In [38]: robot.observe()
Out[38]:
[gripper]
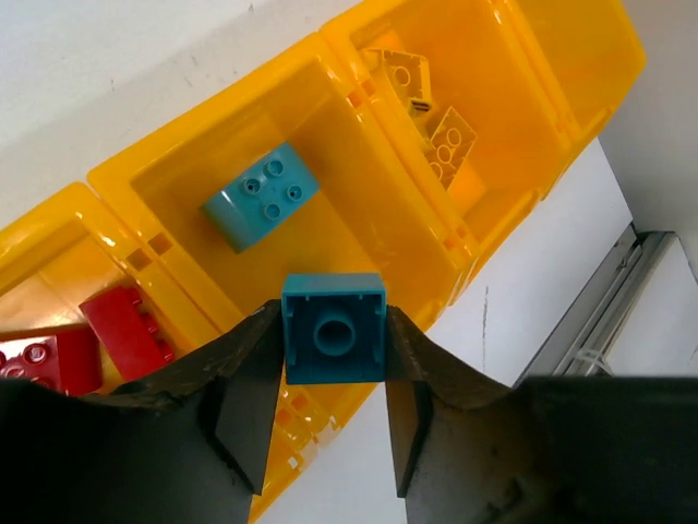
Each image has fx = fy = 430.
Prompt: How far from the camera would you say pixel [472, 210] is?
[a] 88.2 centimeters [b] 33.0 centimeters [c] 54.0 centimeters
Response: [b]

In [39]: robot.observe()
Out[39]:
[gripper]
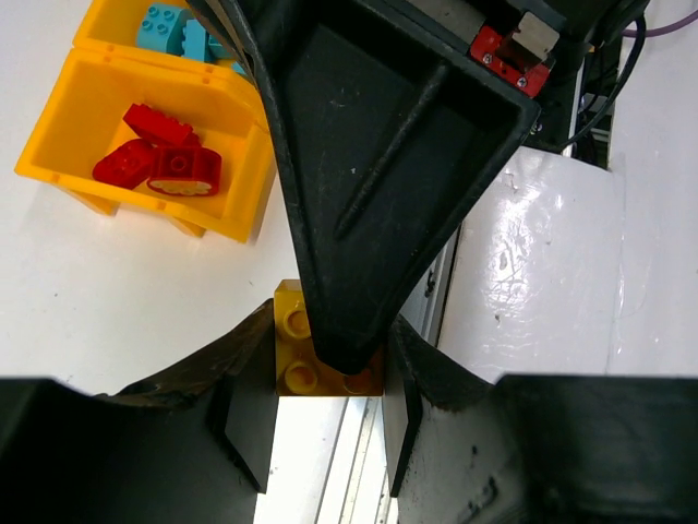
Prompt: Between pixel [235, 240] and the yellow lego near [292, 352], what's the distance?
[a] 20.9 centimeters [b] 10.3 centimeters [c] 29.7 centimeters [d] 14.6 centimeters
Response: [c]

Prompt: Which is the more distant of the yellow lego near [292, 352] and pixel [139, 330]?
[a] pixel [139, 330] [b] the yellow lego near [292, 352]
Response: [a]

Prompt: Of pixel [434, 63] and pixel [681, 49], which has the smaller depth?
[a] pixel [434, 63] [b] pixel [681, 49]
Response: [a]

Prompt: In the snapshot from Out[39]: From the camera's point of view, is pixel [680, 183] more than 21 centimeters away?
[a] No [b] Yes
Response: [b]

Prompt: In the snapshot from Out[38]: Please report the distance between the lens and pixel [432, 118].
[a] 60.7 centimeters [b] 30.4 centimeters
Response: [b]

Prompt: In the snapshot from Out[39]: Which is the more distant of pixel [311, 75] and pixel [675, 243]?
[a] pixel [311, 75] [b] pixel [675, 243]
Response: [b]

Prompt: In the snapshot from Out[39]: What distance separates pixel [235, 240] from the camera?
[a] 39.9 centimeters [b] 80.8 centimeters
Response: [a]

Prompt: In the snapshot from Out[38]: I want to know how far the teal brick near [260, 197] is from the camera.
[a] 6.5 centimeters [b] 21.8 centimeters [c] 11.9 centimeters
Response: [b]

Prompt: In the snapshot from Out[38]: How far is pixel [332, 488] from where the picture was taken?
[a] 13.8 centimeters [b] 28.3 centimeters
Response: [b]

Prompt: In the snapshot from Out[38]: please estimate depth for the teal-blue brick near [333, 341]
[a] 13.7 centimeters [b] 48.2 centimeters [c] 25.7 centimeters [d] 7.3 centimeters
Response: [a]

